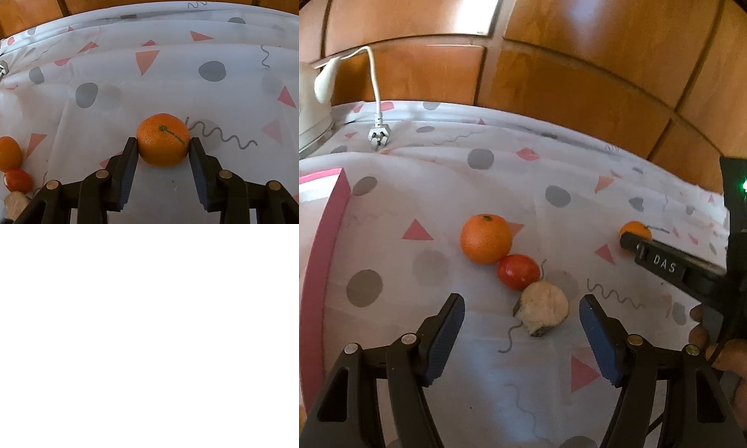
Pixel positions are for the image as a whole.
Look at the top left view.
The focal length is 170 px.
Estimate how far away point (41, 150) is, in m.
0.136
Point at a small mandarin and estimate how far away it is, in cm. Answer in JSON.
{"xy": [163, 143], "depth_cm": 10.9}
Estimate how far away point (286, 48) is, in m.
0.157
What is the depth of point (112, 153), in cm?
13.5
